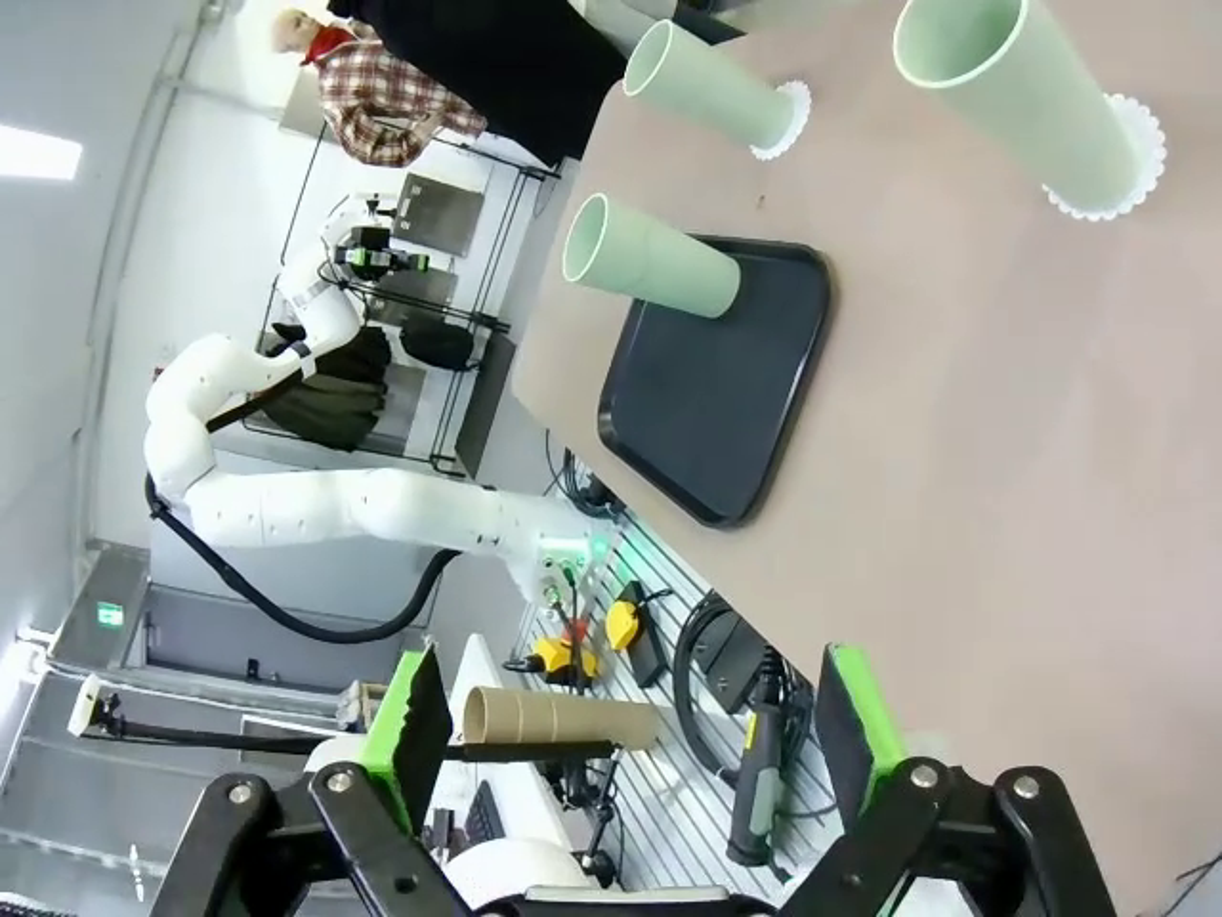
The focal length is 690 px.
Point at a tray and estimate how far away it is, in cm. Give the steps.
Pixel: (701, 396)
Edges: (665, 491), (758, 240)
Size in the image = sqrt((758 - 665)^2 + (491 - 240)^2) = 268 px
True size: about 26.4 cm
Distance from the camera = focal length * true size / size in the image = 690 * 26.4 / 268 = 68.0 cm
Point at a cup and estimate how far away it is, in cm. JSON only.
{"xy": [621, 249], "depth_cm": 58.0}
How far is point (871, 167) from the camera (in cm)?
51.3
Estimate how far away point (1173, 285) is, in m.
0.282
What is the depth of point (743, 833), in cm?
63.7
